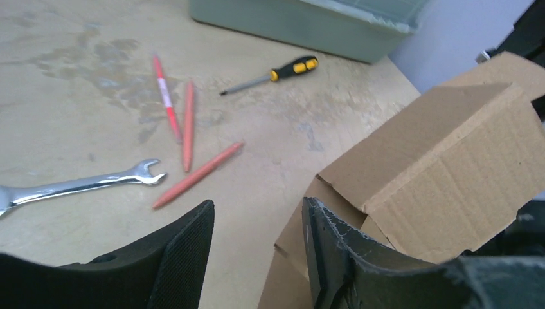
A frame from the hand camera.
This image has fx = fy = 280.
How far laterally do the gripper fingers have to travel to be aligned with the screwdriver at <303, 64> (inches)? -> 2.2 inches to the right to line up with the screwdriver at <303, 64>.
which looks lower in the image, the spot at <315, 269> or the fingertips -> In the image, the spot at <315, 269> appears lower than the fingertips.
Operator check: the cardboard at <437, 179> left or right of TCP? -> Right for the cardboard at <437, 179>.
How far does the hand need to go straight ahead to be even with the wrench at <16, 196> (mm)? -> About 68 millimetres, forward only.
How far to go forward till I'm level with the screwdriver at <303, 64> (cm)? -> The screwdriver at <303, 64> is 35.7 centimetres ahead.
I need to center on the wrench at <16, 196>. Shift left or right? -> Left!
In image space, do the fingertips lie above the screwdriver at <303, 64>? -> No.
